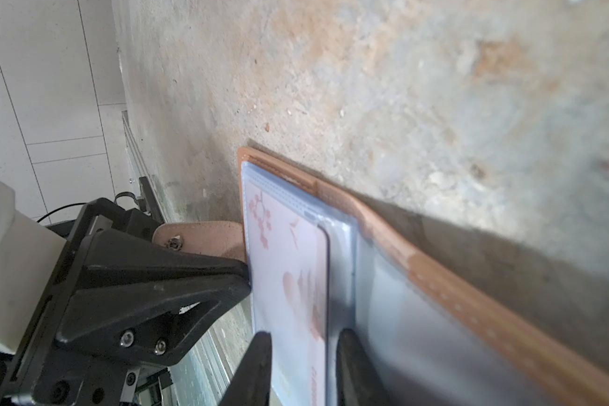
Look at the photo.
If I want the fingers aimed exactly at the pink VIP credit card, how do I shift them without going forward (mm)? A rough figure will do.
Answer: left 7 mm and up 11 mm
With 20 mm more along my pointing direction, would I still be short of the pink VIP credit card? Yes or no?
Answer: yes
